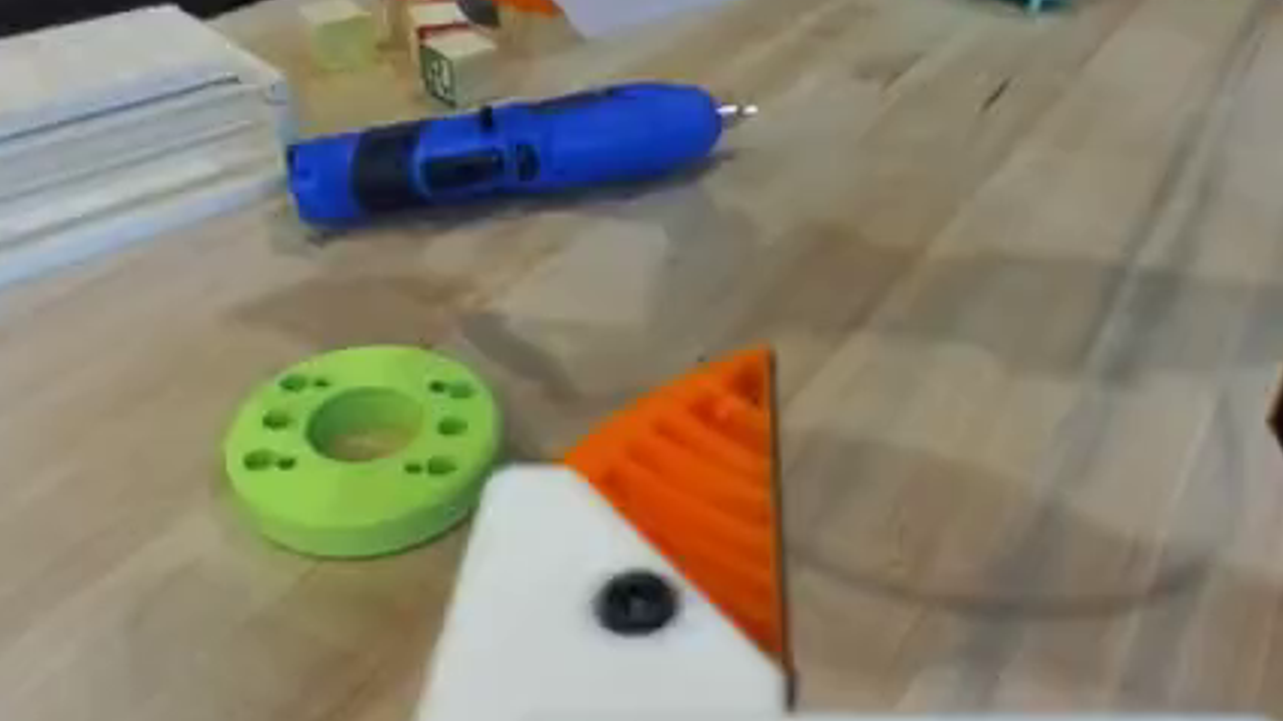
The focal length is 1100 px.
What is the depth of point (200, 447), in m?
0.382
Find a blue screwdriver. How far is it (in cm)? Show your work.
Position in the image: (496, 152)
Edges: (291, 190), (732, 117)
Apparent span = sqrt((732 - 291)^2 + (190 - 117)^2) = 447 px
True span: about 20.9 cm
Depth = focal length * true span / apparent span = 1100 * 20.9 / 447 = 51.4 cm
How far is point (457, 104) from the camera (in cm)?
59.0
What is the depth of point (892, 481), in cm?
40.1
